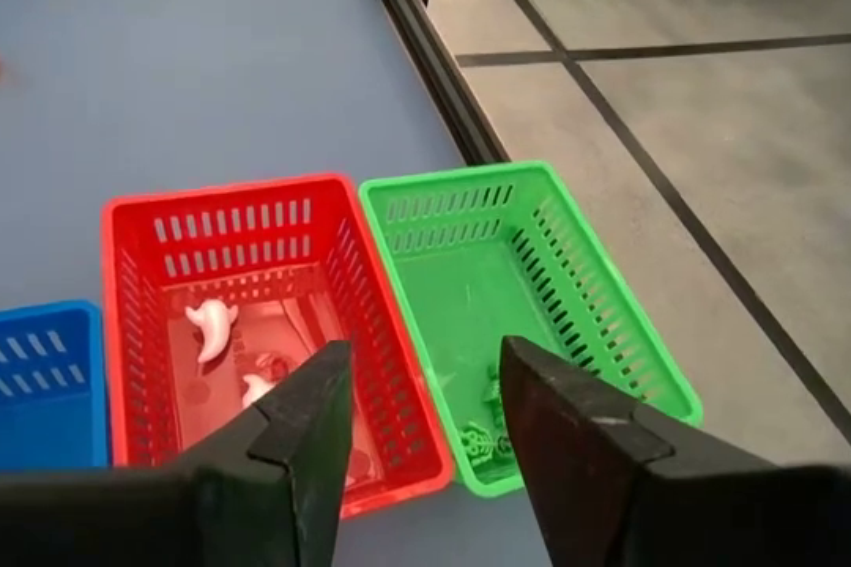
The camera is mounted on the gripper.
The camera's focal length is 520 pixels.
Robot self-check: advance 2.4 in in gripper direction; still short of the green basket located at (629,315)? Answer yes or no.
yes
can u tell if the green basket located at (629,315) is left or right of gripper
right
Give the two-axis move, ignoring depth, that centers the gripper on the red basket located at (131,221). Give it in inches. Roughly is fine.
left 5 in; up 0 in
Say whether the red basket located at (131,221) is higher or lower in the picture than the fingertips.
higher
